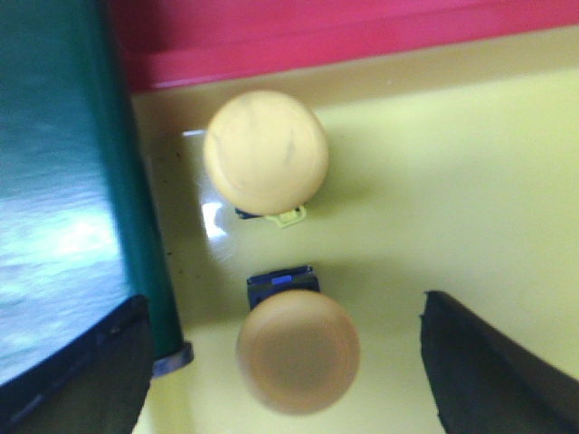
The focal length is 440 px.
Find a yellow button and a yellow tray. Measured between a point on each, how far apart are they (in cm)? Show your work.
Yellow button: pixel (266, 146), depth ≈ 13.5 cm
Yellow tray: pixel (449, 193), depth ≈ 21.8 cm
Gap in the image plane ≈ 8.6 cm
Depth gap = 21.8 - 13.5 = 8.3 cm
Total distance = √(gap in the image plane² + depth gap²) = √(8.6² + 8.3²) = 12.0 cm
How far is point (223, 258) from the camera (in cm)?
20.9
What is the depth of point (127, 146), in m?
0.14
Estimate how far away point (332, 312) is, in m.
0.14
